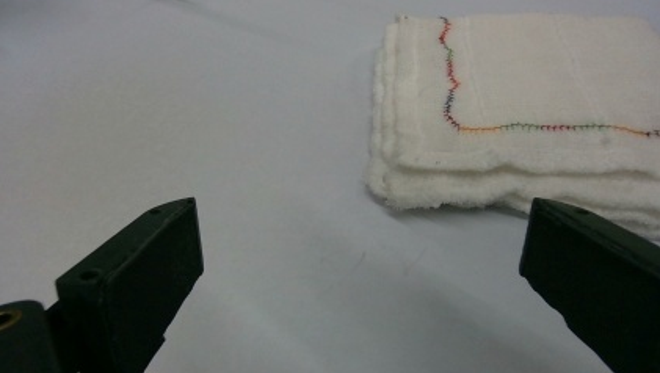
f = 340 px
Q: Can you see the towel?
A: Yep.
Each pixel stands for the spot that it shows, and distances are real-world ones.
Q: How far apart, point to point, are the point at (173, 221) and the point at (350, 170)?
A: About 107 mm apart.
